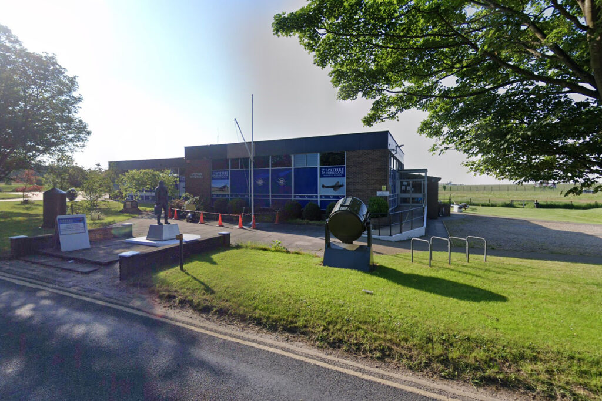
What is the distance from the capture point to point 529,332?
3557 millimetres

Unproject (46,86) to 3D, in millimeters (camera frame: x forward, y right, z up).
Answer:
(20781, -20306, 9134)

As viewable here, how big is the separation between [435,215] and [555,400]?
2117 cm

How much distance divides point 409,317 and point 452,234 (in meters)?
11.8

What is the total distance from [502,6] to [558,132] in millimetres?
3113

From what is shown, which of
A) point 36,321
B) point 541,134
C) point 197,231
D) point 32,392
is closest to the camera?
point 32,392

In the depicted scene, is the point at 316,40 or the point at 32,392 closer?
the point at 32,392

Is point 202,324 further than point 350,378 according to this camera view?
Yes

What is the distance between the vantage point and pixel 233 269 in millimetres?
6781

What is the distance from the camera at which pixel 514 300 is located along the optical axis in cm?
464

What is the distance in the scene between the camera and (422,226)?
46.8 ft

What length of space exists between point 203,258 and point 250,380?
5.42m

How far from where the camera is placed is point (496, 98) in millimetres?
7086

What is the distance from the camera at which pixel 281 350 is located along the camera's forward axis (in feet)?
12.2

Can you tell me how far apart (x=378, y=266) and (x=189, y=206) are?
1777 cm

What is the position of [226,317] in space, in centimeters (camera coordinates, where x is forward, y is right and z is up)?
(464, -133, -209)

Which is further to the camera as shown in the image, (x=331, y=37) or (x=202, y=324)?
(x=331, y=37)

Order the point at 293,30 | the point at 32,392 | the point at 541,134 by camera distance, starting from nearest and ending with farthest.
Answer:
the point at 32,392 → the point at 541,134 → the point at 293,30

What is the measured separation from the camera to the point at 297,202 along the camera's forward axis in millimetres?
18516

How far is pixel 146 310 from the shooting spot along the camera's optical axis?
16.1ft

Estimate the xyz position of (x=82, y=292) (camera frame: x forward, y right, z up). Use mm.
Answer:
(5805, -4861, -2041)

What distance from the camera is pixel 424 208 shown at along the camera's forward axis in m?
16.9

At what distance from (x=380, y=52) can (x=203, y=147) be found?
60.1 feet
